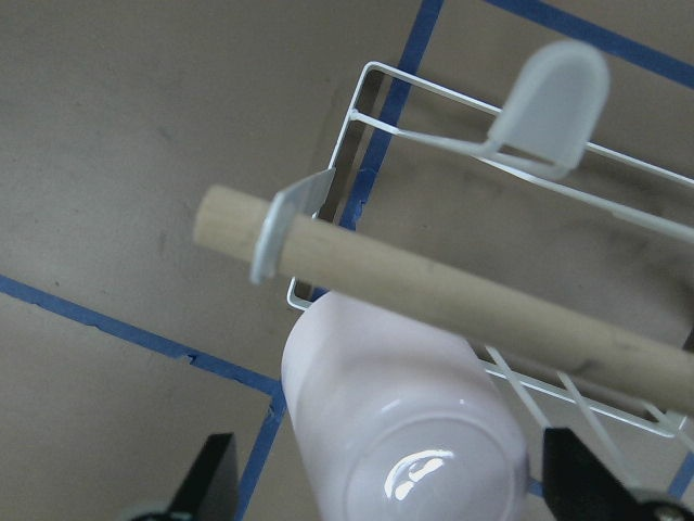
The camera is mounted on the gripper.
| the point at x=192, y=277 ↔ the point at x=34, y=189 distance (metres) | 0.100 |
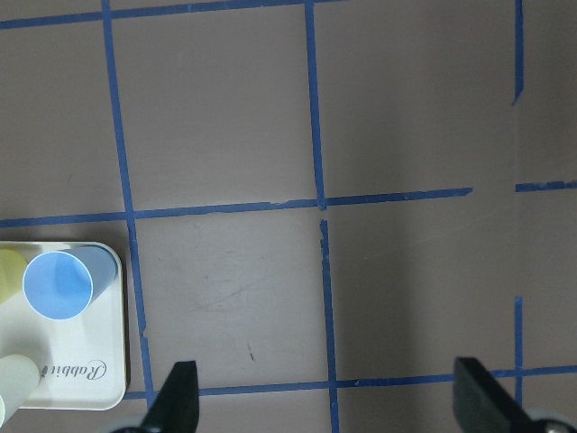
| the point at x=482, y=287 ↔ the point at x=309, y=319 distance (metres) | 0.224 |
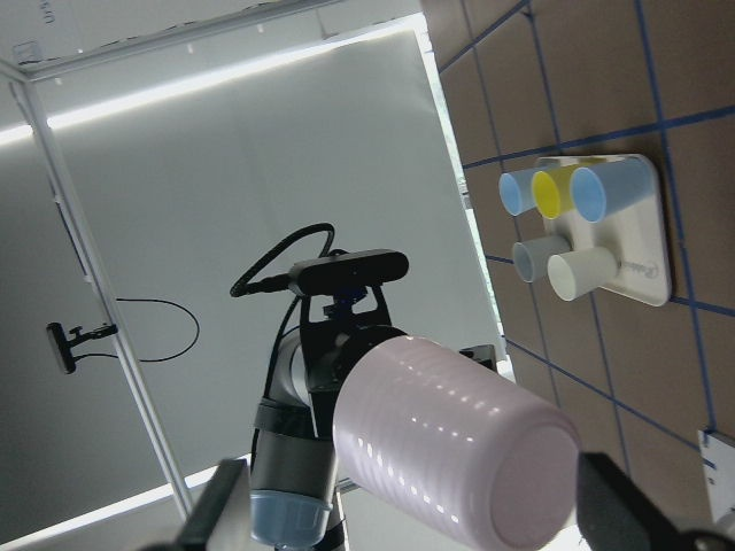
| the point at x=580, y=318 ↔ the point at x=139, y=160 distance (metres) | 1.631 |
